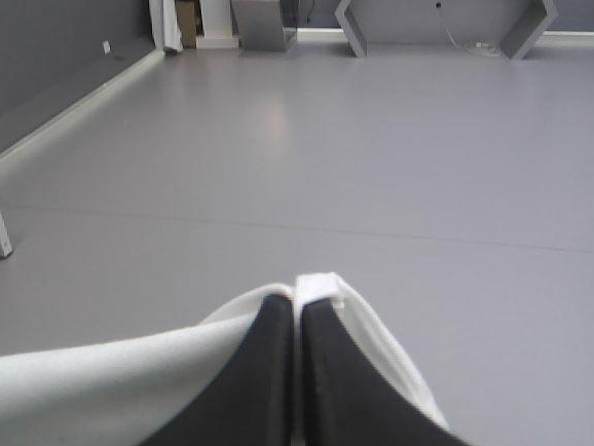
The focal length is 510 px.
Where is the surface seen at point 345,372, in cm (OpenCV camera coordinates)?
(0.8, 2.4, 8.5)

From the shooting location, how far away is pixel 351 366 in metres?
0.088

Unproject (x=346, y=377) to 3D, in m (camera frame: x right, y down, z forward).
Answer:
(0.008, 0.025, 0.084)

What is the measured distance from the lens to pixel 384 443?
6.5 centimetres

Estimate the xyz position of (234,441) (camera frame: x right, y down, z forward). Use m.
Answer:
(-0.008, 0.027, 0.066)

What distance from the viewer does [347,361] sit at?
89 mm

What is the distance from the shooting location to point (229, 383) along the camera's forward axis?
82mm

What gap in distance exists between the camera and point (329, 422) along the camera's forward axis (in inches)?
2.80

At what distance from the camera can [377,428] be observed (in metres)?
0.070

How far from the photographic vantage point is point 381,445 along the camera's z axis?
65 millimetres

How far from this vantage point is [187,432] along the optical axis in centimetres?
6.8

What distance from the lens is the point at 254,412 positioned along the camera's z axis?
74 mm
